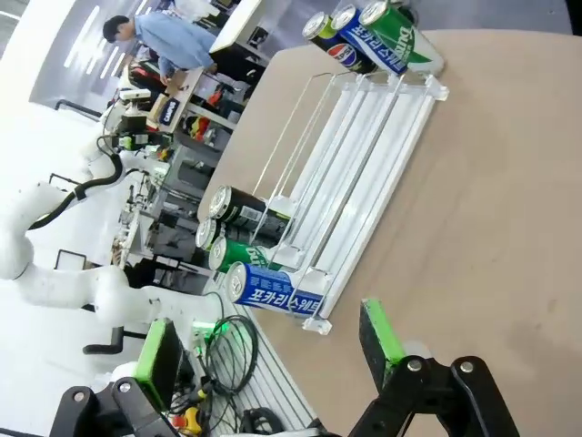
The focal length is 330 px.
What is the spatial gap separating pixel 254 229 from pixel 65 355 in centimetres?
287.1

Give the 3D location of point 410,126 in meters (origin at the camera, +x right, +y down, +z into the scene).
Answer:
(0.163, -0.136, 0.421)

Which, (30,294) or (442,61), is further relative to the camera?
(30,294)

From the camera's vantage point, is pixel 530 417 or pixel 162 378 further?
pixel 530 417

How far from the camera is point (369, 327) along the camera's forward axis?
0.12 m

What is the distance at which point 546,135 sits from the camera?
0.27 metres

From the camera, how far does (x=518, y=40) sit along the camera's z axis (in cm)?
30.8

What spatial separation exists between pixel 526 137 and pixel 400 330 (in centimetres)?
26.0

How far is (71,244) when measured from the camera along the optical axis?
2177mm

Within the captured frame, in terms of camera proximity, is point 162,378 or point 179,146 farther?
point 179,146

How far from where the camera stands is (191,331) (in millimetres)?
943

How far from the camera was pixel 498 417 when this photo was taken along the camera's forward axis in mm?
69

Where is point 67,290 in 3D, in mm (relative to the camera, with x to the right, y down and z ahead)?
(-603, 176, 741)

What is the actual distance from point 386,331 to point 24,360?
3140 mm

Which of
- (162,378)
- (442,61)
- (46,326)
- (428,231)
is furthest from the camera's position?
(46,326)

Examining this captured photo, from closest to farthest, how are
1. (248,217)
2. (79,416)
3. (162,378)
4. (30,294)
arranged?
(79,416), (162,378), (248,217), (30,294)

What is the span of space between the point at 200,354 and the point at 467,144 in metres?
0.91

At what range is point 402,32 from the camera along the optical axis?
0.35 meters

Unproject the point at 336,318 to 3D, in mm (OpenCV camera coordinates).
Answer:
(62, 126, 439)

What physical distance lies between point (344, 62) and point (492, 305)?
1.456 ft

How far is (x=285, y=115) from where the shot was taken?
0.75 metres

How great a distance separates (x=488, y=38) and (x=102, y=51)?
16.137 feet

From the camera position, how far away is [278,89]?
0.83 meters
